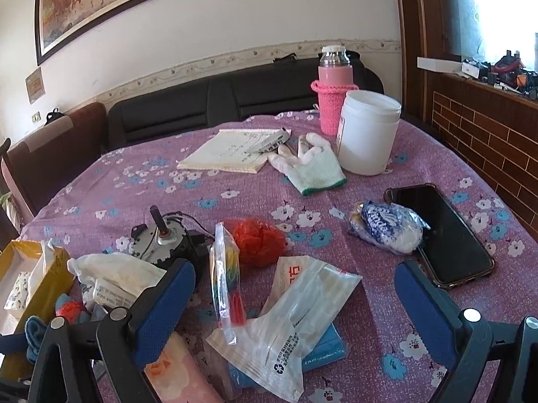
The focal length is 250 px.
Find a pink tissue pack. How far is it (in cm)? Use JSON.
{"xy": [184, 381], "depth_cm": 11.6}
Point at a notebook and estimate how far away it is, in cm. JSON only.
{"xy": [233, 153], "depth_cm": 47.5}
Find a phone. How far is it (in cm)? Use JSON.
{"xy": [441, 234], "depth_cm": 22.6}
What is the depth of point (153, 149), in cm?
58.5
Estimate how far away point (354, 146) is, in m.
0.332
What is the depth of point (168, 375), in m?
0.117
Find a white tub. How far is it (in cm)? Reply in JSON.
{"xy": [368, 137], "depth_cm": 31.8}
